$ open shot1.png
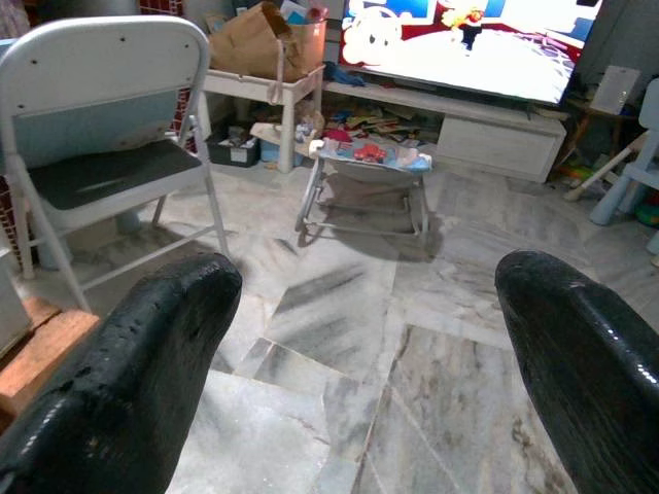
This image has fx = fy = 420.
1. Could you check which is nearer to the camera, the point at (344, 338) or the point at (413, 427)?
point at (413, 427)
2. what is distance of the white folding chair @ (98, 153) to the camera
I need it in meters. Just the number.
1.016
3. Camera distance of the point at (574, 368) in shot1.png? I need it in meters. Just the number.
0.072
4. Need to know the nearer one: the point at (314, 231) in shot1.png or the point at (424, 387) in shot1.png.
point at (424, 387) in shot1.png
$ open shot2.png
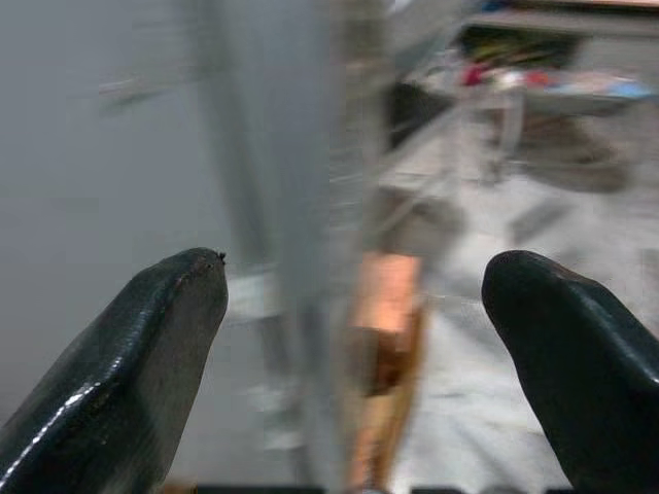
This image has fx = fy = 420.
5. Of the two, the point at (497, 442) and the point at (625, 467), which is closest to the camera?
point at (625, 467)
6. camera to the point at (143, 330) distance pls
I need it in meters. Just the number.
0.064
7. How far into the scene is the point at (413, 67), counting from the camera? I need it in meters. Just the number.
1.004
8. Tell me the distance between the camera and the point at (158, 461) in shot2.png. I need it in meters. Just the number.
0.069
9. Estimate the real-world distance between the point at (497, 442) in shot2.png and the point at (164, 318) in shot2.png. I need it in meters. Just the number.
0.914
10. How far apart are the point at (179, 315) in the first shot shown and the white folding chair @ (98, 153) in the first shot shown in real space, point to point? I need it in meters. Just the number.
1.112
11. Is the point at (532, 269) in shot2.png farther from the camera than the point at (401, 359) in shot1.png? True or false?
false
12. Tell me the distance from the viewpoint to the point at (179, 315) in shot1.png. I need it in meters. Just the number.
0.071
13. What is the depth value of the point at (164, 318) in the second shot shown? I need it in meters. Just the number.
0.068
